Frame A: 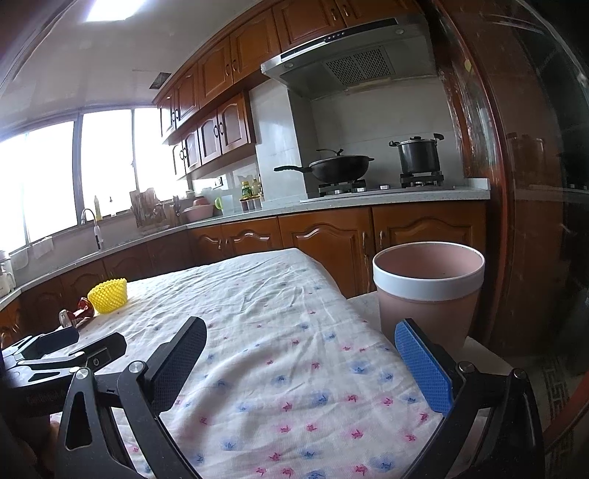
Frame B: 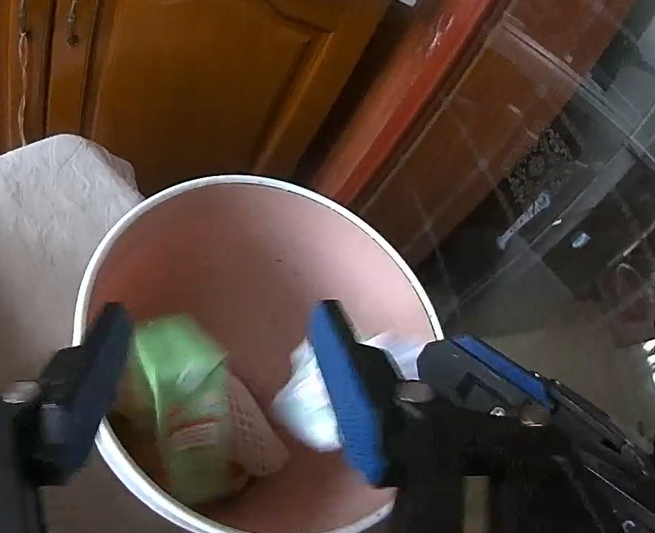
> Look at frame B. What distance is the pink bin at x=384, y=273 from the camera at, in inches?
11
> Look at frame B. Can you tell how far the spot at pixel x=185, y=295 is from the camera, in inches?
12
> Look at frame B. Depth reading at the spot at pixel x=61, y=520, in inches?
10
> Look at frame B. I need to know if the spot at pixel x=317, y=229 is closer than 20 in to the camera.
Yes.
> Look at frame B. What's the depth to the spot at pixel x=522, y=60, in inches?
19
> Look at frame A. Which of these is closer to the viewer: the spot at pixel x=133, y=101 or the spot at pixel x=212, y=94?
spot at pixel x=212, y=94
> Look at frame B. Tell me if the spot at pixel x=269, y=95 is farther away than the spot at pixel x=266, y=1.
Yes.
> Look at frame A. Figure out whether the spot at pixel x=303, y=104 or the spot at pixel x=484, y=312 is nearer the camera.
spot at pixel x=484, y=312
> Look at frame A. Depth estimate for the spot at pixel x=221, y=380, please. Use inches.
7
